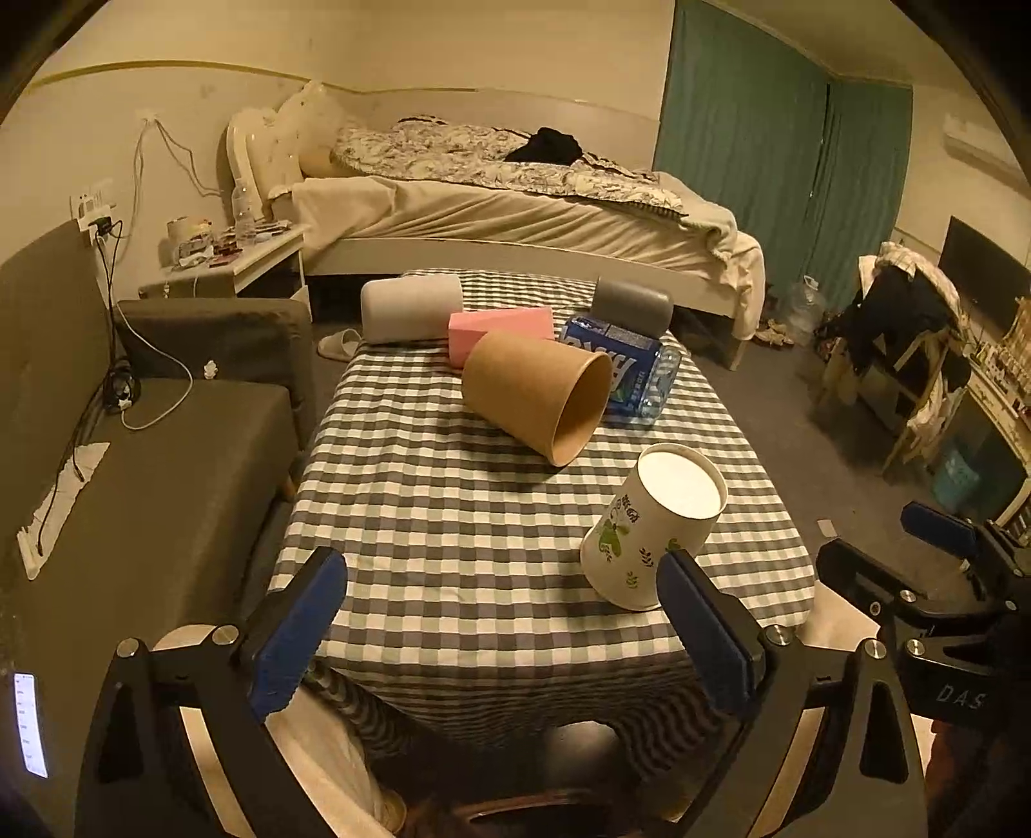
- To guide a person at the camera from the grey cylinder @ 642,309 to the white cylinder @ 417,307, do I say go right or left?
Options: right | left
- left
- Splitting the image with a vertical line between the white cylinder @ 417,307 and the white cup @ 667,505, is the white cylinder @ 417,307 in the right or left part?
Options: right | left
- left
- To touch the grey cylinder @ 642,309, would the camera have to travel farther than the white cup @ 667,505 is from it?
Options: no | yes
- yes
